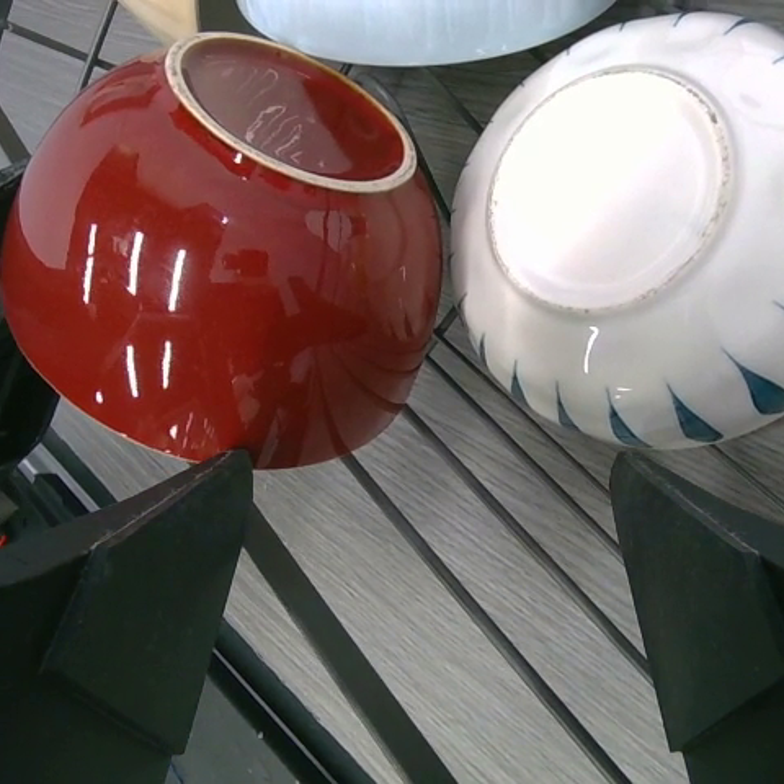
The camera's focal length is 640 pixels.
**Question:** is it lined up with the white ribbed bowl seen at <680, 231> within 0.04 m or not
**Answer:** No

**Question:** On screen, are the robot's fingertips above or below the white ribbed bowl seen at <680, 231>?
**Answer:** Below

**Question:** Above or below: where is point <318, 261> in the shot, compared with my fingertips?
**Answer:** Above

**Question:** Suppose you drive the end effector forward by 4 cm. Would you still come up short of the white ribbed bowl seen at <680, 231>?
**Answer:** No

